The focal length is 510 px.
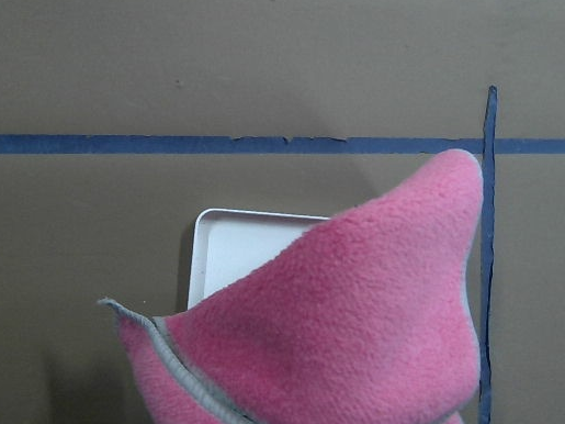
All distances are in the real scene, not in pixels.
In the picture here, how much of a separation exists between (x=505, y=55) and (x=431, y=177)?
0.691ft

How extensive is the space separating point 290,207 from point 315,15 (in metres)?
0.11

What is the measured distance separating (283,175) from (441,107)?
0.11 meters

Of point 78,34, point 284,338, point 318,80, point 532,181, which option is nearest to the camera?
point 284,338

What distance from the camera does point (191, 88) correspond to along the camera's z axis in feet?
0.93

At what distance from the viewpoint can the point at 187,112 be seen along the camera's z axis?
28.4 cm

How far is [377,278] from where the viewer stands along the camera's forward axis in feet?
0.49

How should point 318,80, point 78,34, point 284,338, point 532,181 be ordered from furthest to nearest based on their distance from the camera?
1. point 532,181
2. point 318,80
3. point 78,34
4. point 284,338

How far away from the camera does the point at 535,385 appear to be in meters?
0.35

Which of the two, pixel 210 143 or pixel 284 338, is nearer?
pixel 284 338

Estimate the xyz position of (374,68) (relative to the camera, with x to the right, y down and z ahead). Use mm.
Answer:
(56, -87, 309)

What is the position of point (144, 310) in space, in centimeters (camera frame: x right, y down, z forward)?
(-7.7, 5.5, 28.5)

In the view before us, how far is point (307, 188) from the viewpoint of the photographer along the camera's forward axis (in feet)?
1.00

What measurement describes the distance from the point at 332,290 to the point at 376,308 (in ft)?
0.04

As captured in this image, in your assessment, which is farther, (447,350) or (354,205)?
(354,205)

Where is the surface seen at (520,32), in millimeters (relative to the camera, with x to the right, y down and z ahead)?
(156, -118, 333)

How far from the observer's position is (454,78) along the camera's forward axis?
0.32 m

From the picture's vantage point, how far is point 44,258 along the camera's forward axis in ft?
0.89

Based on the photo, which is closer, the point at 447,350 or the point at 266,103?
the point at 447,350

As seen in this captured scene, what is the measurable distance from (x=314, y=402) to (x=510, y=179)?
246 mm

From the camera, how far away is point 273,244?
0.30m

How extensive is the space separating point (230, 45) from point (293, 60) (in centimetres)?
3.7

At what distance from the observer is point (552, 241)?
1.148 ft
